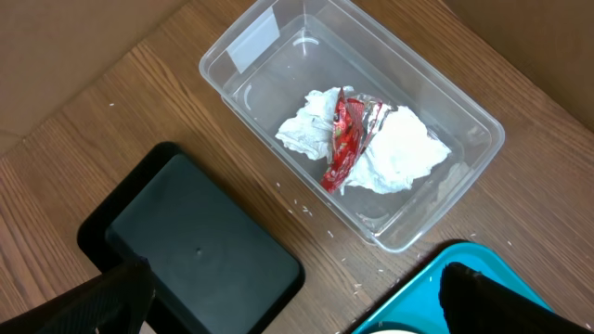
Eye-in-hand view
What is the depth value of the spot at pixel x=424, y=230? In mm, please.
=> 306 millimetres
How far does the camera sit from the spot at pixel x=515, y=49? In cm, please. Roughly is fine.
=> 42 centimetres
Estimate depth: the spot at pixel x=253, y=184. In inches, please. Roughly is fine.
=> 17 inches
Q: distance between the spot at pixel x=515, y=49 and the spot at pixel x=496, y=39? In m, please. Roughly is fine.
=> 0.03 metres
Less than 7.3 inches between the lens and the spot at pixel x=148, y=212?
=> no
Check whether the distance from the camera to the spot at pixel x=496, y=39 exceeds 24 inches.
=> no
